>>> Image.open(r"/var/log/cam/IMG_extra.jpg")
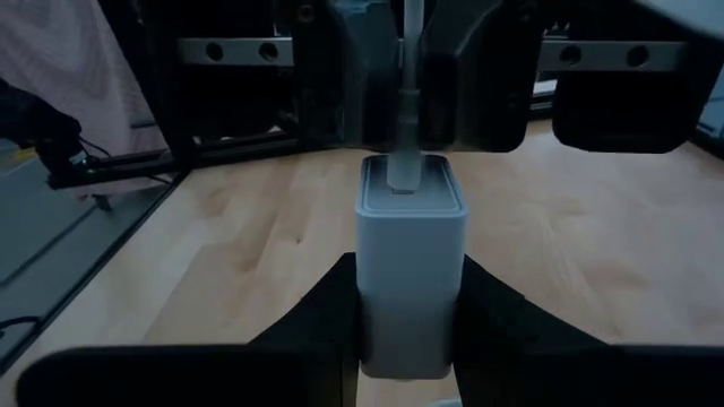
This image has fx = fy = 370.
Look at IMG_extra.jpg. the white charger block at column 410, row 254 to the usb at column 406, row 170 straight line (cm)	2
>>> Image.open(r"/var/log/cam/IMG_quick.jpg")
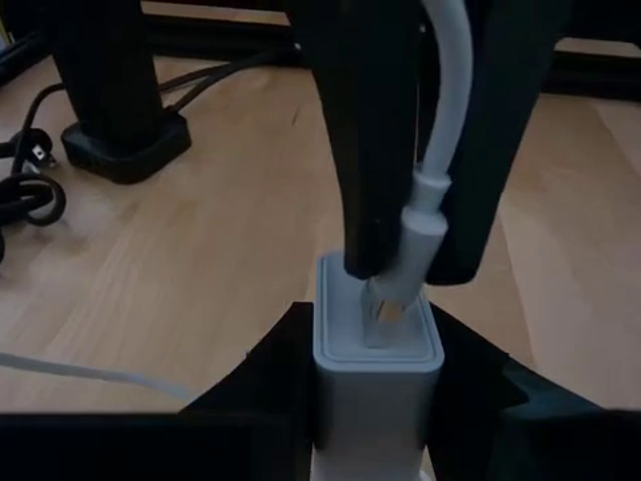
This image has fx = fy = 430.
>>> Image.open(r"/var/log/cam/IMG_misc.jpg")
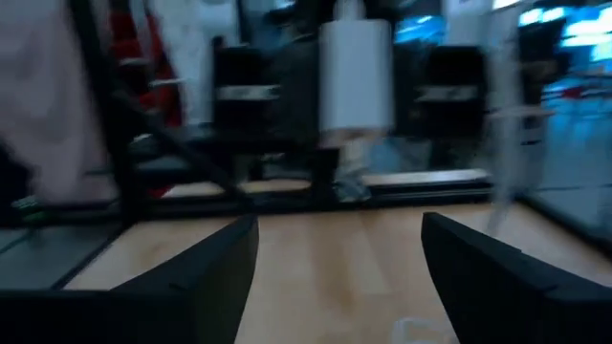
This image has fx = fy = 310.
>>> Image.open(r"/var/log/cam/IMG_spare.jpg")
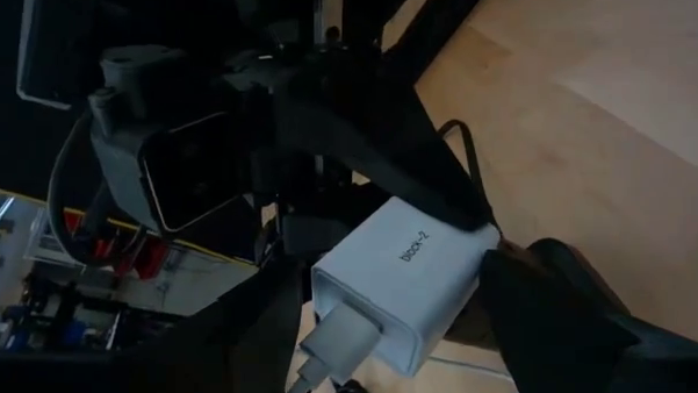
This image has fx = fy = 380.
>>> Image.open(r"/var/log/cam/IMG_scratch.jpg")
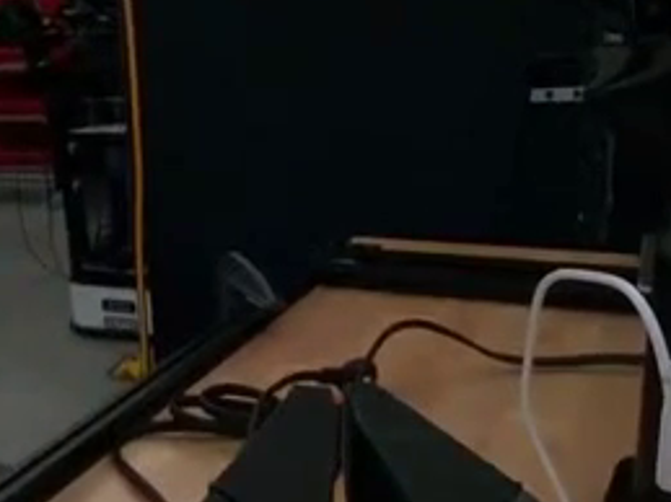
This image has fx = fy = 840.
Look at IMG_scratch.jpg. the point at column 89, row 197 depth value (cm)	291
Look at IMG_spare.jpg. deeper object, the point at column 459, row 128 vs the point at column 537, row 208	point at column 459, row 128
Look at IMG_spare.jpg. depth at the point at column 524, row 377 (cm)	8
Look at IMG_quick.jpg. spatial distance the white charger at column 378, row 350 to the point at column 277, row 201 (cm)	25
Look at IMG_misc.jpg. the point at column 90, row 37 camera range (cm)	47
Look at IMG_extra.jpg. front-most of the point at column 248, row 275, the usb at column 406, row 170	usb at column 406, row 170
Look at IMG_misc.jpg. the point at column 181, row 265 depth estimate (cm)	7
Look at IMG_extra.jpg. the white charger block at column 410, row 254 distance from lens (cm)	8
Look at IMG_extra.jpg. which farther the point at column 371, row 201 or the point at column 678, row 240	point at column 678, row 240
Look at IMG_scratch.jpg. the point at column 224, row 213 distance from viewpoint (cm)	152
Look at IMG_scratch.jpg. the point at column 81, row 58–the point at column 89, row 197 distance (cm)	53
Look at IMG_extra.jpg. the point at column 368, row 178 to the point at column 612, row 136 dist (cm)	11
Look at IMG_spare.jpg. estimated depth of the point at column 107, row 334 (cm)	273
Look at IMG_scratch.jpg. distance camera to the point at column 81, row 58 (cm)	258
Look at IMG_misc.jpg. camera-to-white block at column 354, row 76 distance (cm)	14
